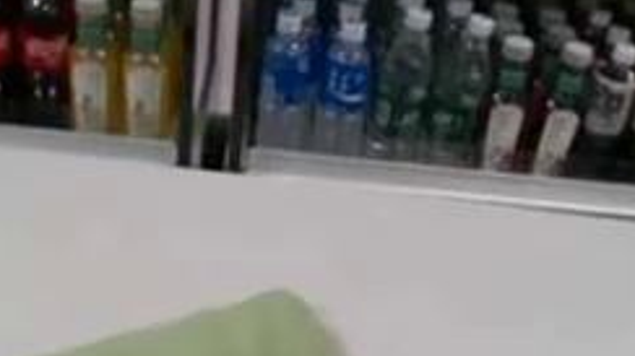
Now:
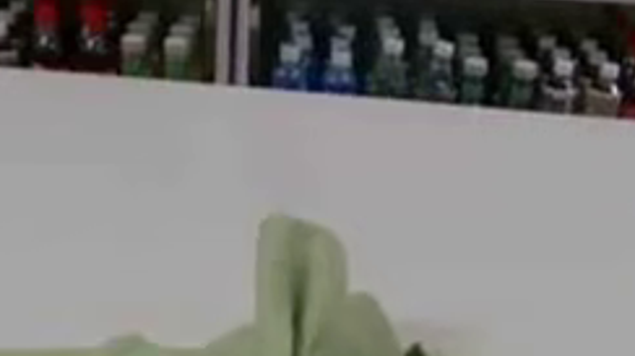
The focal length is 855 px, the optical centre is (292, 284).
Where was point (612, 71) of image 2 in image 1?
out of view
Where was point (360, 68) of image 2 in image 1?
[375, 44]
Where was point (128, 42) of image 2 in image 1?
[85, 2]
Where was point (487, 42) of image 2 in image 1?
[529, 16]
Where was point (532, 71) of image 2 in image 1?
[585, 56]
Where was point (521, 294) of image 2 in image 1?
out of view
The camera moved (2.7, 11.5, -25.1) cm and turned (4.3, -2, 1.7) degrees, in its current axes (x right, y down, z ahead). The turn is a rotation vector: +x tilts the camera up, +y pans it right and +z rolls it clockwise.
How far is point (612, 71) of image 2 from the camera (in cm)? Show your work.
Same point in image 1: out of view, so can't triangulate
Depth by eye ≈ 134.3 cm
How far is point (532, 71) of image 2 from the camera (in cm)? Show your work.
Same point in image 1: (585, 56)
Lens distortion: small
With the camera's turn undone = (585, 56) rotated by (-4.3, 2, -1.7) degrees = (607, 112)
Shift in x = 607 - 532 = 75 px
Pixels from centre = 607 - 292 = 315 px
Depth = (focal length · move right - pixels from centre · move ahead) / shift = (855 · 2.7 - 315 · (-25.1)) / 75 = (2308.5 - (-7906.5)) / 75 = 10215 / 75 = 136.2 cm
